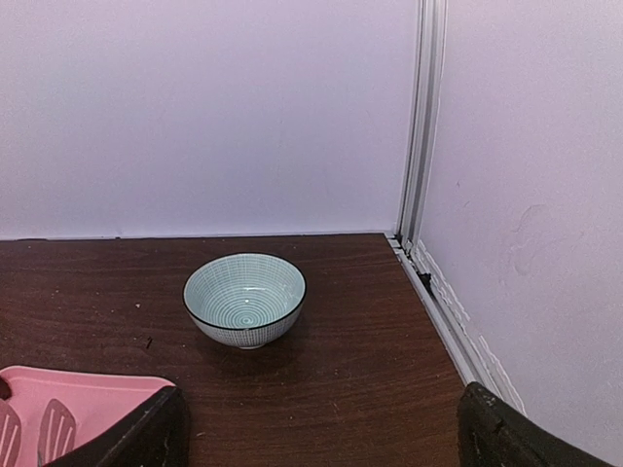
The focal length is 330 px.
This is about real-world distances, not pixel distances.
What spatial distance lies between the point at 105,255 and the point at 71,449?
314 millimetres

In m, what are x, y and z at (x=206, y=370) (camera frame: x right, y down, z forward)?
(-0.098, 0.125, 0.268)

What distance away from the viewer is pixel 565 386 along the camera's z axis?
7.81 inches

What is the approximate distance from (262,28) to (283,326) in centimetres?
38.0

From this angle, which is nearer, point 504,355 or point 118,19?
point 504,355

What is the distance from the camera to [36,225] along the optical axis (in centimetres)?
47.0

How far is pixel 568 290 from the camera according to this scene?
0.211 meters

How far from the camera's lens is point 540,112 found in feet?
0.770

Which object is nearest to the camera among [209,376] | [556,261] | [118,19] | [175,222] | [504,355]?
[556,261]

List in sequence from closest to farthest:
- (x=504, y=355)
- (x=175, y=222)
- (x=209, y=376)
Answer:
(x=209, y=376), (x=504, y=355), (x=175, y=222)

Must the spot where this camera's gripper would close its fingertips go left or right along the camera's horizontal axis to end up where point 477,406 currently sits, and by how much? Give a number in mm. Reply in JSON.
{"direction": "right", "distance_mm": 45}

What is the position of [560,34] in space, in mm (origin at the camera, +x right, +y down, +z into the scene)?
(205, -165, 190)

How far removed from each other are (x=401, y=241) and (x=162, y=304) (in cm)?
37.9

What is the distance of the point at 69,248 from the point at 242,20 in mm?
436

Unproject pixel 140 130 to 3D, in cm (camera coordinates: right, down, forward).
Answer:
(-26.2, -15.0, 43.0)

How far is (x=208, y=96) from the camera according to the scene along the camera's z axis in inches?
16.64

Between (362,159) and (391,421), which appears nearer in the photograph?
(391,421)

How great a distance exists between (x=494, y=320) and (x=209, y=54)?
48.9 cm

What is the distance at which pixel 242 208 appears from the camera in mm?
504

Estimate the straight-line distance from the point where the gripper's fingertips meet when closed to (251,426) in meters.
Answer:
0.169

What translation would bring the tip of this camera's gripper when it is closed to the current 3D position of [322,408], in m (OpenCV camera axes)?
(0.004, 0.088, 0.149)

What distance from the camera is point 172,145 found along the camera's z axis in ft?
1.465

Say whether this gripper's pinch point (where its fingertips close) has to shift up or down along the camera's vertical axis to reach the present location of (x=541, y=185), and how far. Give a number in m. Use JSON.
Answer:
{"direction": "up", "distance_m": 0.095}

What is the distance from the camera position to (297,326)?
327 millimetres

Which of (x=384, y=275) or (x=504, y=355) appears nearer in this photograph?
(x=504, y=355)

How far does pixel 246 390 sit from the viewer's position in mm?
253

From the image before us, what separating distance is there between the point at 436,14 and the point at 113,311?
1.865ft
